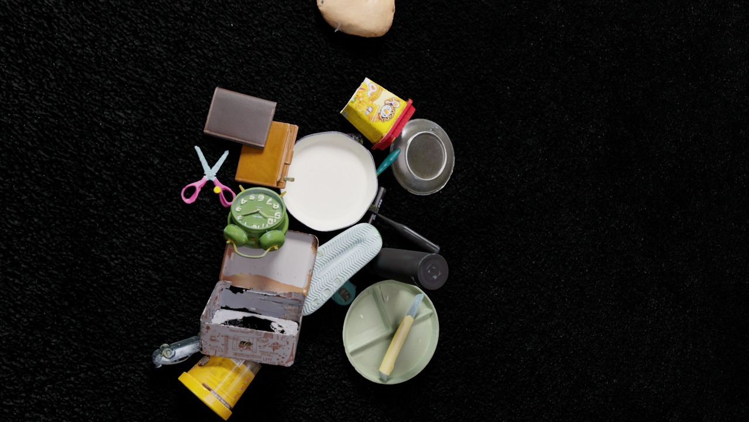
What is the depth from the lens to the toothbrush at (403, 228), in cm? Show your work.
Edges: (368, 210), (437, 253)
Real size across the view ≈ 18.4 cm
Size in pixels = √((437 - 368)² + (253 - 210)²) = 81 px
Focal length ≈ 540 px
Distance from the camera = focal length × real size / size in pixels = 540 × 18.4 / 81 = 122.7 cm
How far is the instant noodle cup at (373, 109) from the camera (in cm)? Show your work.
Edges: (408, 99), (372, 149)
Real size across the view ≈ 13.2 cm
Size in pixels = √((408 - 372)² + (149 - 99)²) = 62 px
Distance from the camera = focal length × real size / size in pixels = 540 × 13.2 / 62 = 115.0 cm
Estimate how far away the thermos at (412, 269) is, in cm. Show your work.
Edges: (375, 256), (448, 277)
Real size across the view ≈ 15.6 cm
Size in pixels = √((448 - 375)² + (277 - 256)²) = 76 px
Distance from the camera = focal length × real size / size in pixels = 540 × 15.6 / 76 = 110.8 cm
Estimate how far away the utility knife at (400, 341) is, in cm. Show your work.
Edges: (419, 293), (381, 381)
Real size across the view ≈ 21.1 cm
Size in pixels = √((419 - 381)² + (381 - 293)²) = 96 px
Distance from the camera = focal length × real size / size in pixels = 540 × 21.1 / 96 = 118.7 cm
